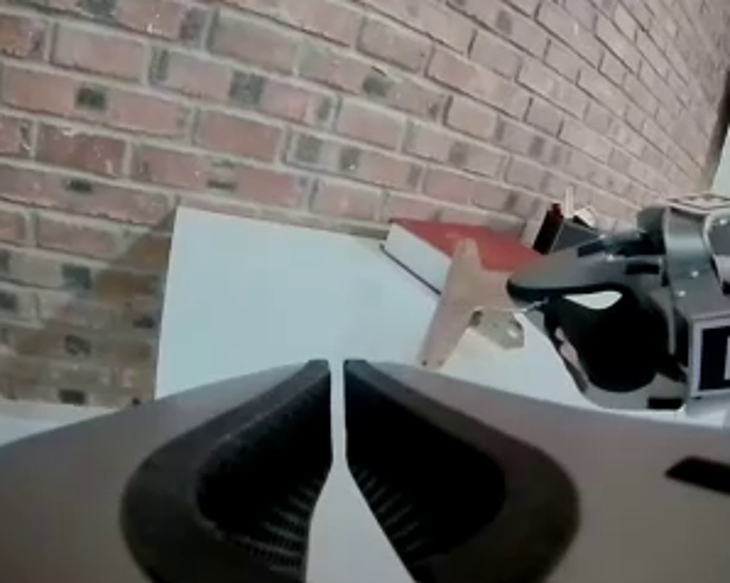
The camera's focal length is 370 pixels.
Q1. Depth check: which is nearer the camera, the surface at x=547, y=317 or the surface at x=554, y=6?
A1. The surface at x=547, y=317

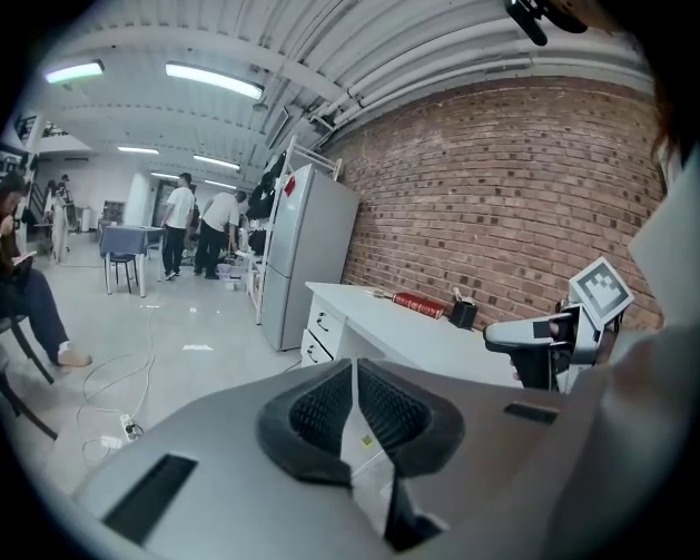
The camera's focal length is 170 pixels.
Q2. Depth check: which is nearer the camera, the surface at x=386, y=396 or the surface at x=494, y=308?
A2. The surface at x=386, y=396

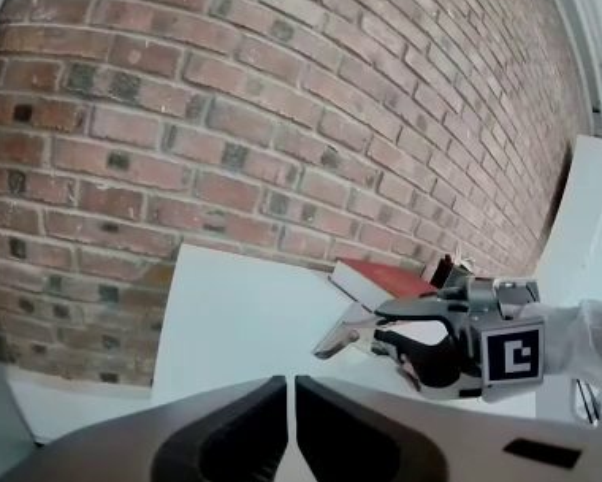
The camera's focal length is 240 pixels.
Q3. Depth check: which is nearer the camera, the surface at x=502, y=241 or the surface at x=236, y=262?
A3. The surface at x=236, y=262

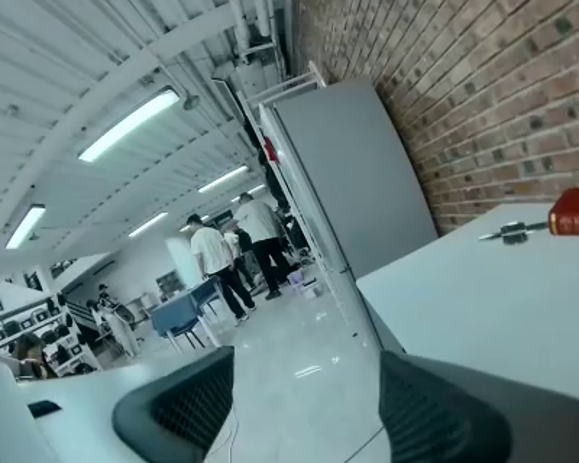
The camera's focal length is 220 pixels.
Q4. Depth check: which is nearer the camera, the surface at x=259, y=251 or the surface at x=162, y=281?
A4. The surface at x=259, y=251

